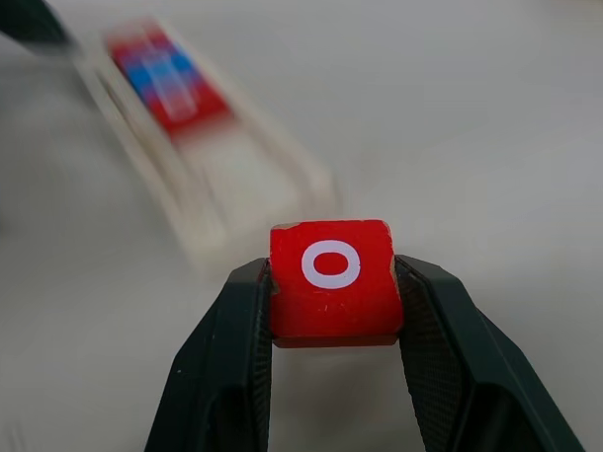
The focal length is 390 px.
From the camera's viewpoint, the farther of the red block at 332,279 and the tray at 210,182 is the tray.
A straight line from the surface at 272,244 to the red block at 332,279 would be 18 millimeters long.
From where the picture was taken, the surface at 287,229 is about 100 millimeters away.
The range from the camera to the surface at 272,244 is 98 millimeters.
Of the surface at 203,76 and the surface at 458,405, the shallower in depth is the surface at 458,405.
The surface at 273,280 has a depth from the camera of 91 millimeters.
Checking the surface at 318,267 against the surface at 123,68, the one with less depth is the surface at 318,267.
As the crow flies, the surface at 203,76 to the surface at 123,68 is 47 millimeters.
